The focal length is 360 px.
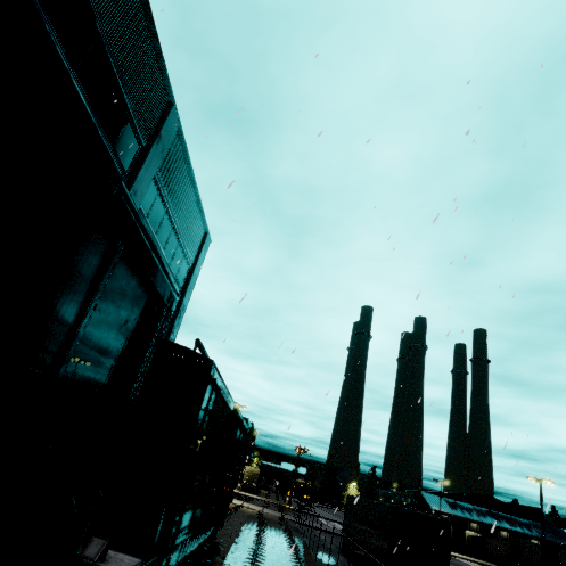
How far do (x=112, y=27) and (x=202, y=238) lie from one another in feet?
37.8

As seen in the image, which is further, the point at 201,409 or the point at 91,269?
the point at 201,409

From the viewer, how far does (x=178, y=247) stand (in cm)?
1795

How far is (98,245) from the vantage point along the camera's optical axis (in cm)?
277

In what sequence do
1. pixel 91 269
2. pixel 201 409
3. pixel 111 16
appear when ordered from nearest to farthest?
pixel 91 269, pixel 201 409, pixel 111 16

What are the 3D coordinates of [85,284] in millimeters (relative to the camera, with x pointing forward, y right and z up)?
(2687, -1514, -14)

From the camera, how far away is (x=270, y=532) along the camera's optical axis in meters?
22.7

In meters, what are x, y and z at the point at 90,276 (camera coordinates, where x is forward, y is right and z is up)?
(2.73, -1.50, 0.05)

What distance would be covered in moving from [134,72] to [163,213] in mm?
5373

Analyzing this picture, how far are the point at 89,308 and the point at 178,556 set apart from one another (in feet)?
27.4

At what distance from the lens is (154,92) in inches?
515

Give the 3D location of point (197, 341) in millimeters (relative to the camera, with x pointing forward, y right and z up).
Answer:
(7212, -1751, -1199)

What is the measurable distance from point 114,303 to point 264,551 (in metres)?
18.2

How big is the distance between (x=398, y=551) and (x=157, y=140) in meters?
20.3

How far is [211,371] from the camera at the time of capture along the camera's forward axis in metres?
6.94

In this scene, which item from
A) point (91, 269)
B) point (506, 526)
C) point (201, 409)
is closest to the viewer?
point (91, 269)

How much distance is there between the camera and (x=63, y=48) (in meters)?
8.65

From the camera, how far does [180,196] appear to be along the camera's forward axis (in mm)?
16847

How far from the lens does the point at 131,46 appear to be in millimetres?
11321

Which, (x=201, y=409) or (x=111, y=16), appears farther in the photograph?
(x=111, y=16)

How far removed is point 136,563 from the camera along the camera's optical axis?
506cm

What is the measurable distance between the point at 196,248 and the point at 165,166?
6.08 m
